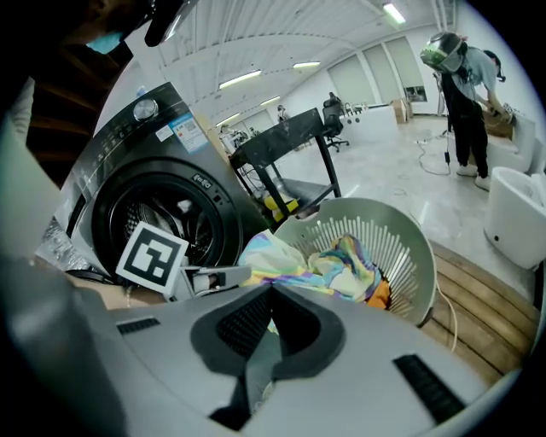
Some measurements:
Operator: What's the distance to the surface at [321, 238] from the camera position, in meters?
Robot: 0.420 meters
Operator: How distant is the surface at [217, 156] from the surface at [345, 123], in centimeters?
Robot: 314.0 centimeters
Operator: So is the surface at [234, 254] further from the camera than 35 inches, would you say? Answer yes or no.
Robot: no
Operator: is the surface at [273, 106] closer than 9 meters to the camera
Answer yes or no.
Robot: yes
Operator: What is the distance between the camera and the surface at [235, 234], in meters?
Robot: 0.422 meters
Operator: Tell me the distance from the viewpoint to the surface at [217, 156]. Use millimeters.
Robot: 325 millimeters
